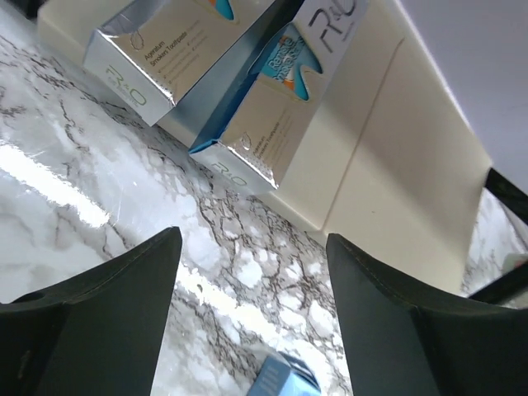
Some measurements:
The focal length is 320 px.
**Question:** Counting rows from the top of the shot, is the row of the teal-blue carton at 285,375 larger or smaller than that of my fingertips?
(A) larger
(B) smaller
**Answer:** A

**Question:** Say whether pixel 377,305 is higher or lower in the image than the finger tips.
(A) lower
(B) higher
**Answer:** A

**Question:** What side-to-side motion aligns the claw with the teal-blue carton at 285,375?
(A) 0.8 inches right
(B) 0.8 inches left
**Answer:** A

